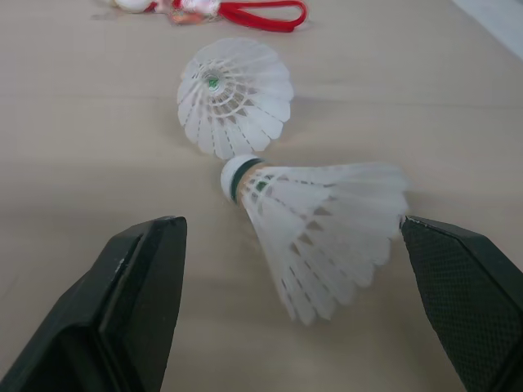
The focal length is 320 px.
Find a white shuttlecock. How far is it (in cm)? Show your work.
Pixel: (234, 91)
Endpoints: (178, 109), (290, 83)
Size in the image = sqrt((290 - 178)**2 + (109 - 83)**2) = 115 px
Actual size ~ 6.6 cm
Depth = focal length * actual size / size in the image = 320 * 6.6 / 115 = 18.4 cm
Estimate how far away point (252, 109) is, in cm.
18.7
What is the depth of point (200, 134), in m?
0.18
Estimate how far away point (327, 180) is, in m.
0.12
